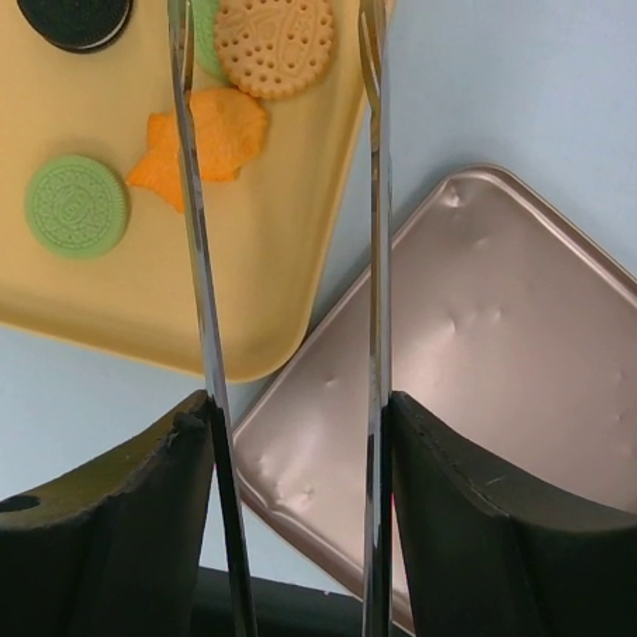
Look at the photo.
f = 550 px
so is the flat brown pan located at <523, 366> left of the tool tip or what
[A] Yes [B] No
[B] No
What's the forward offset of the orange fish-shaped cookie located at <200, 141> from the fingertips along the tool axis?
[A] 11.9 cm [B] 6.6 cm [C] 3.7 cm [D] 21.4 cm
[A] 11.9 cm
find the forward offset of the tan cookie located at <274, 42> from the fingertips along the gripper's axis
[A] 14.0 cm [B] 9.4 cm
[A] 14.0 cm
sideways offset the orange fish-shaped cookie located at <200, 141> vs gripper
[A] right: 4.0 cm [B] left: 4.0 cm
[B] left: 4.0 cm
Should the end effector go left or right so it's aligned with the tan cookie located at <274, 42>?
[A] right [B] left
[B] left
